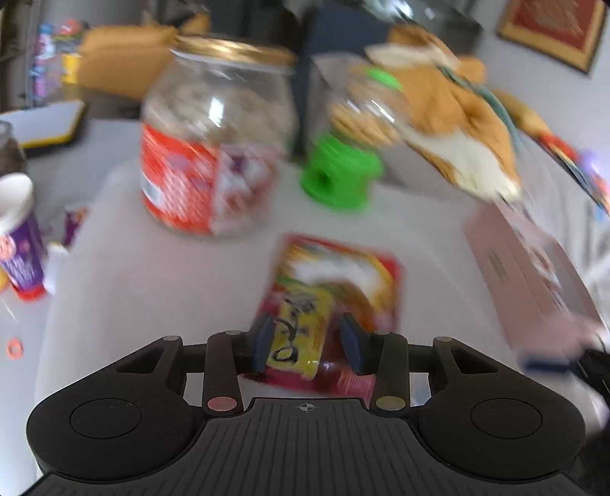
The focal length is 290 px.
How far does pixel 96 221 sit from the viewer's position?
0.595ft

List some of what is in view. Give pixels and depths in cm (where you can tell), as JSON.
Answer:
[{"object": "purple cup", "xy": [21, 237]}, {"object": "green candy dispenser", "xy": [343, 152], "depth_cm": 26.5}]

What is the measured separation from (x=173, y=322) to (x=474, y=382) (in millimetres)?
154

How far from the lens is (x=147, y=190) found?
0.587 feet

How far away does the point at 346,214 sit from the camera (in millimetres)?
293

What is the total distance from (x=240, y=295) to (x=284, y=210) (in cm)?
10.6

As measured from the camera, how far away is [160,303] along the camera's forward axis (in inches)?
6.22

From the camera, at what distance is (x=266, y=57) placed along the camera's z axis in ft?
0.48

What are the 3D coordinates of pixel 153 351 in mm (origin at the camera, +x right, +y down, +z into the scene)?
(-49, 32, 79)

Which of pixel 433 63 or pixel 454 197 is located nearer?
pixel 454 197

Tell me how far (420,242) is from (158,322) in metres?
0.27

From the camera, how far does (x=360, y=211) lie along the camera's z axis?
11.99 inches

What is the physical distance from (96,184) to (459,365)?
1.684ft

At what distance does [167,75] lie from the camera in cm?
14.0

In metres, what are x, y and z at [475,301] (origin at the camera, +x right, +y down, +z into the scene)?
(0.180, 0.052, 0.261)

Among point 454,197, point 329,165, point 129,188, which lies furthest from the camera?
point 454,197

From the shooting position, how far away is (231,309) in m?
0.17

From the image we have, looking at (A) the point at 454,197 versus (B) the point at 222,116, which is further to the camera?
(A) the point at 454,197
